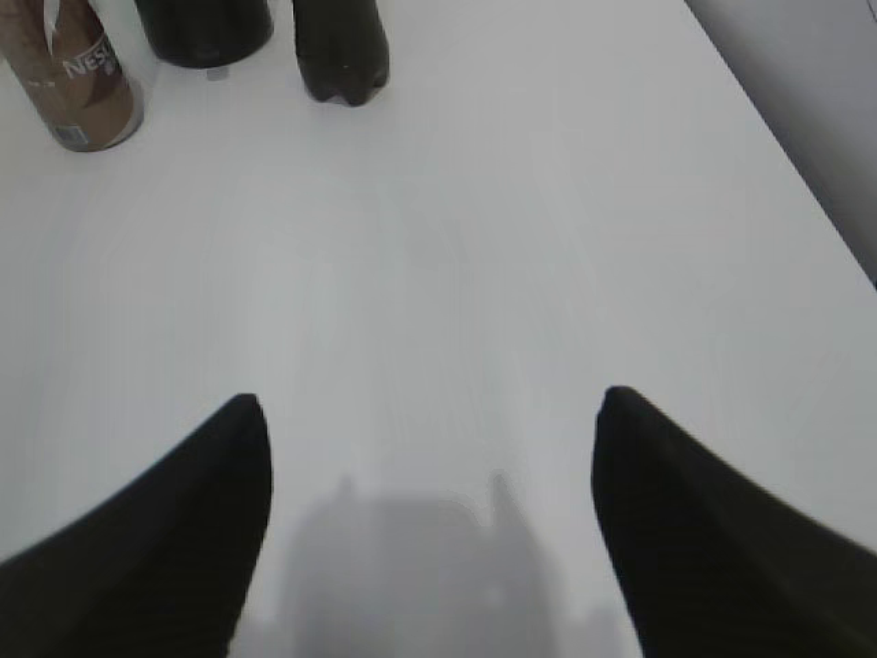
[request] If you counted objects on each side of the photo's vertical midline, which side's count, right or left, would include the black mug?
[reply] left
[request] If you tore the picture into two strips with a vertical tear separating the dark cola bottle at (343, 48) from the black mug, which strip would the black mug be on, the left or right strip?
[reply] left
